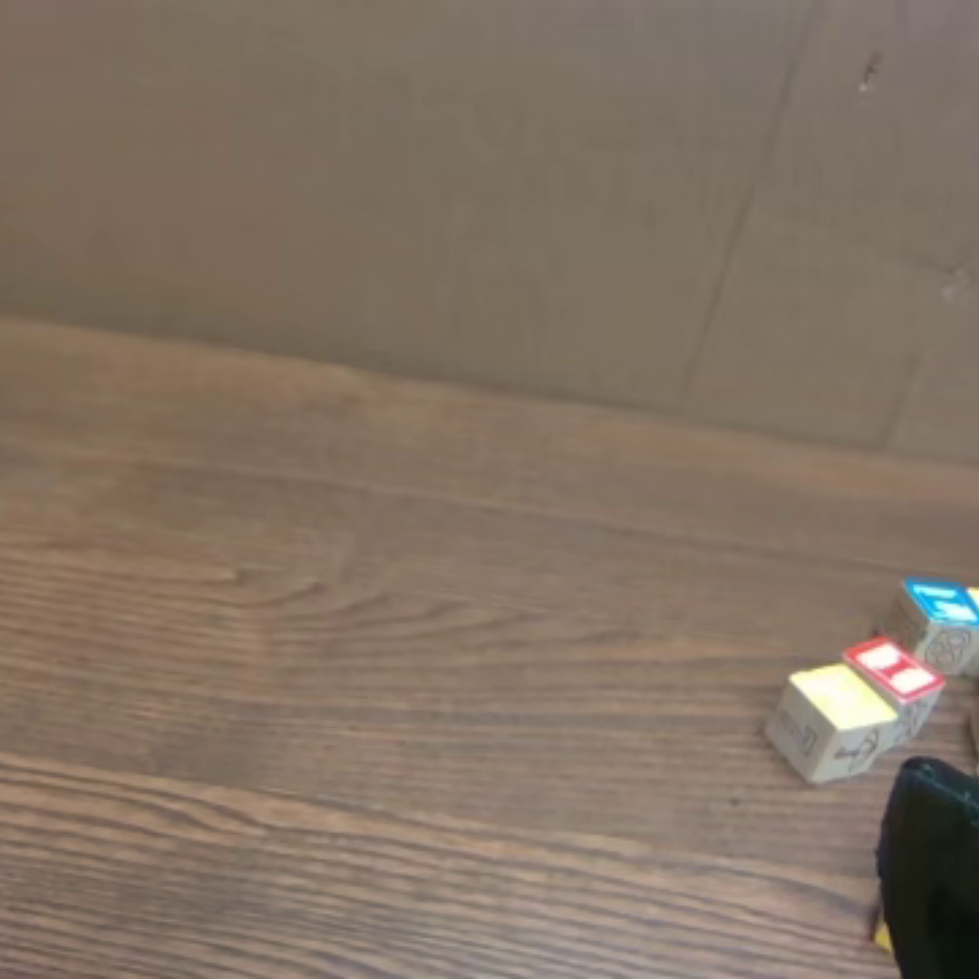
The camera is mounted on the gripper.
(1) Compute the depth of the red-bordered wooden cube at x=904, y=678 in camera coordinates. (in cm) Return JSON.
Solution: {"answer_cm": 34.7}
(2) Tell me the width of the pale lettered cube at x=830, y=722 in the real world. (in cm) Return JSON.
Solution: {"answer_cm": 4.1}
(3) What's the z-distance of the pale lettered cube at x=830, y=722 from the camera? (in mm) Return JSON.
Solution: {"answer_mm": 321}
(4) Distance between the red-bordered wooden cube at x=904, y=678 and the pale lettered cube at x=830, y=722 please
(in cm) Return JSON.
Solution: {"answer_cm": 5.0}
